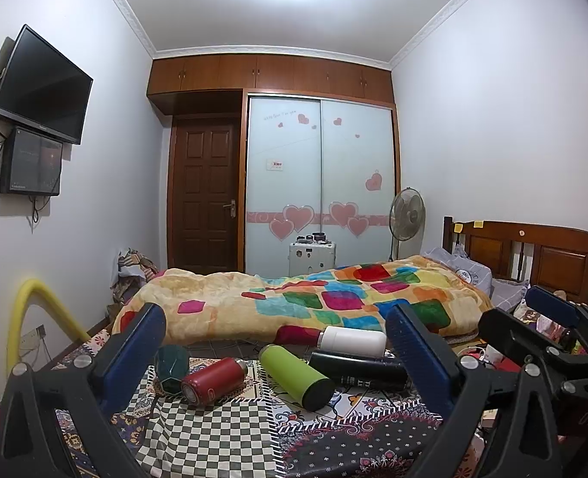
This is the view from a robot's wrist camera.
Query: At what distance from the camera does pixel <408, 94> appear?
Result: Around 2.13 m.
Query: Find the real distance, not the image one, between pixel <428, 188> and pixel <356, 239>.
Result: Around 0.85 m.
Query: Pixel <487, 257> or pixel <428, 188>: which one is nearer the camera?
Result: Pixel <487, 257>.
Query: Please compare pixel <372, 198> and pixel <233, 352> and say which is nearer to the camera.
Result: Pixel <233, 352>.
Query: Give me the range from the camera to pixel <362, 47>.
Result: Around 2.10 m.
